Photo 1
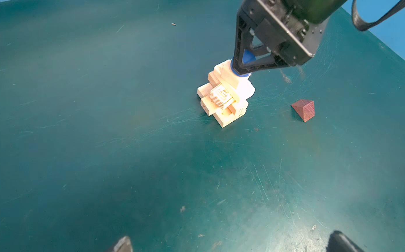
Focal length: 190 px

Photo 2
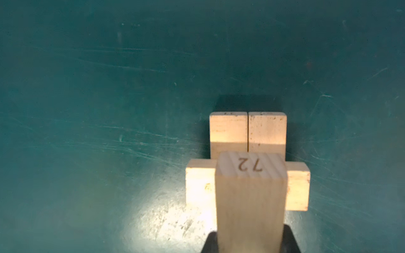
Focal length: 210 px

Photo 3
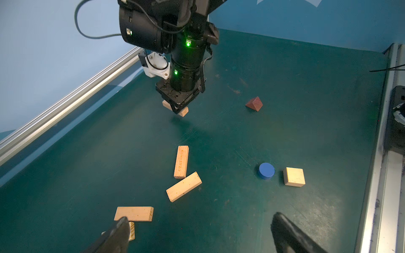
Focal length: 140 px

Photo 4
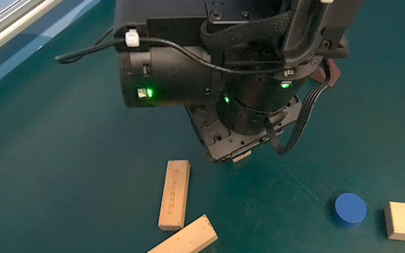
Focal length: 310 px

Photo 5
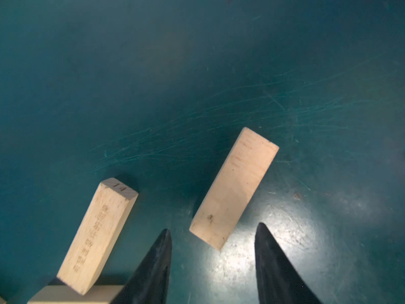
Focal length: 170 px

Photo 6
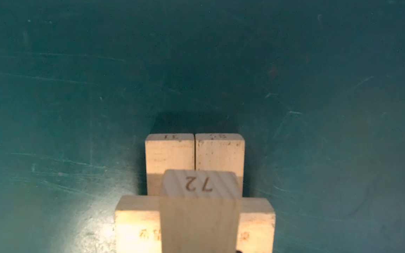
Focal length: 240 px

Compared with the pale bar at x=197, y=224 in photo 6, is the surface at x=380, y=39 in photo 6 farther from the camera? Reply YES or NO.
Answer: YES
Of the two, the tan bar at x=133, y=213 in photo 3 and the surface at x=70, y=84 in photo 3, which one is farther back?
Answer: It would be the surface at x=70, y=84 in photo 3.
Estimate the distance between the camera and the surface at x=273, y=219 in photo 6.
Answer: It's 110 millimetres away.
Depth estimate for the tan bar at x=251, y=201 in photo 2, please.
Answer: That's 70 millimetres.
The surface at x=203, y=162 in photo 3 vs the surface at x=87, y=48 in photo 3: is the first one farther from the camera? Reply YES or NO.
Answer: NO
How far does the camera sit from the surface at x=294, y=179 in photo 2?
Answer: 119 millimetres, roughly.
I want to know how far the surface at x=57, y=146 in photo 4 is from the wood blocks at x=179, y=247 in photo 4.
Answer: That's roughly 229 millimetres.
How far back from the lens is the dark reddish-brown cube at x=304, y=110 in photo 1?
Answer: I'd estimate 329 millimetres.
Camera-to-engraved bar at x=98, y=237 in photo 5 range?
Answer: Roughly 127 millimetres.
